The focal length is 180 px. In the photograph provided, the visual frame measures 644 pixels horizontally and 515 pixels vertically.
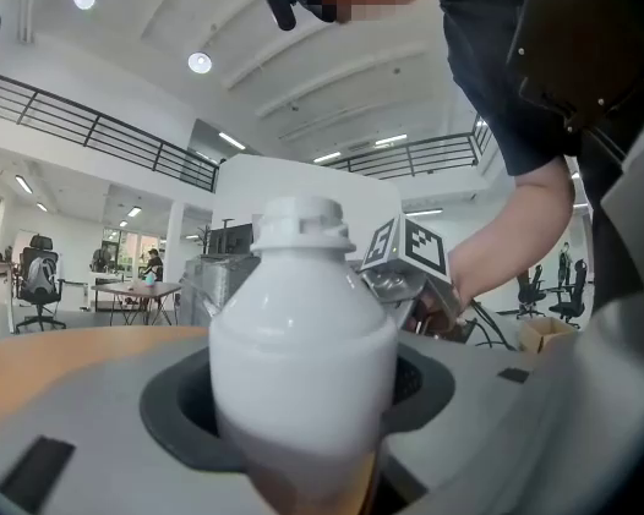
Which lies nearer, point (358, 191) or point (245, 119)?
point (358, 191)

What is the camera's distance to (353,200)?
10.687 feet

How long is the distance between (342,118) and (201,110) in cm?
580.6

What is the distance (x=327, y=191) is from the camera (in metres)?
3.47

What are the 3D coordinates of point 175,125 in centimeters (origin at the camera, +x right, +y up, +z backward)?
(-458.5, 413.9, -384.8)

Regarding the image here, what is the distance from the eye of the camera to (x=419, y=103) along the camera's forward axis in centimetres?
579.6

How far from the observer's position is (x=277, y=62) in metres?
4.23

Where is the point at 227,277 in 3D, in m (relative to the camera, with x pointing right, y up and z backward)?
(-0.834, -0.190, -1.511)

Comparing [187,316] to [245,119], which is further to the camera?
[245,119]

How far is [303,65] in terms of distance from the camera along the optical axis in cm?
444.8

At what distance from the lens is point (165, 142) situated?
356.4 centimetres

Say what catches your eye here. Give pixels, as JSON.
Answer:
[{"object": "mezzanine railing", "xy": [78, 129]}, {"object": "office chair", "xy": [38, 279]}]

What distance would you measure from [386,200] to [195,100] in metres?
7.09

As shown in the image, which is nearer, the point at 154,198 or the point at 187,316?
the point at 187,316

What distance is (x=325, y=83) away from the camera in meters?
5.10

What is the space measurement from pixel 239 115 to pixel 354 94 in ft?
15.93

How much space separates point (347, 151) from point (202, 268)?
31.715 ft

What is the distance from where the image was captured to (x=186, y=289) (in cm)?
161.0
